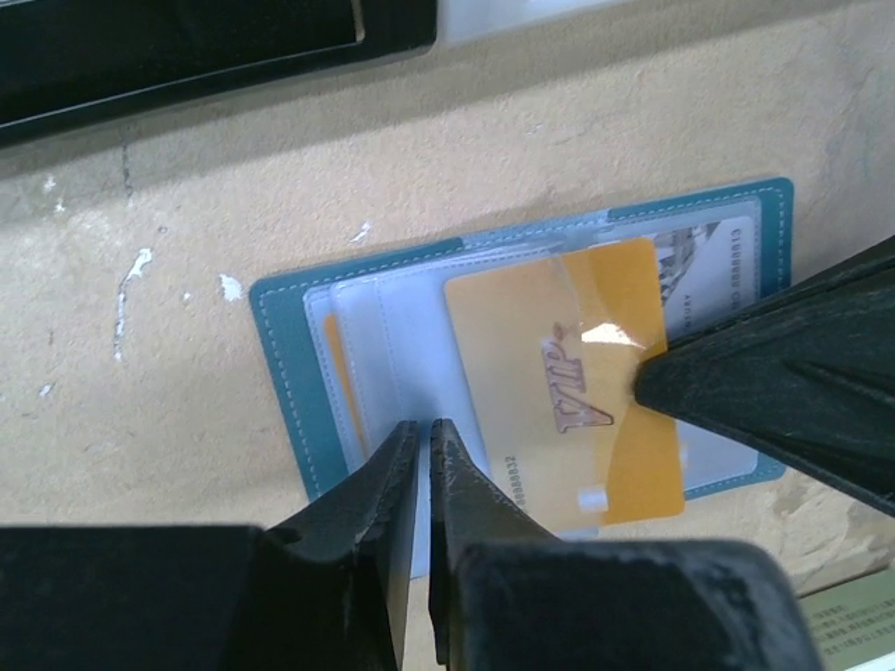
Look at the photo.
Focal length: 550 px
From the jaws, the blue card holder seen at (287, 364) is off to the left as seen in the photo.
In the image, the sideways direction away from the gold-yellow credit card seen at (560, 371) for the gripper is left.
